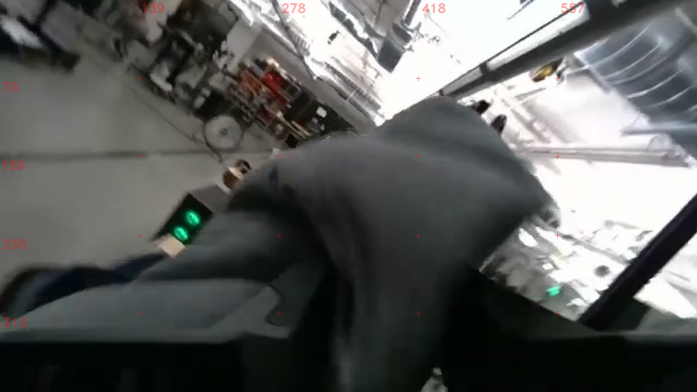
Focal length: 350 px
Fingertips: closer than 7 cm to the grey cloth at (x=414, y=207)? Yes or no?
Yes.
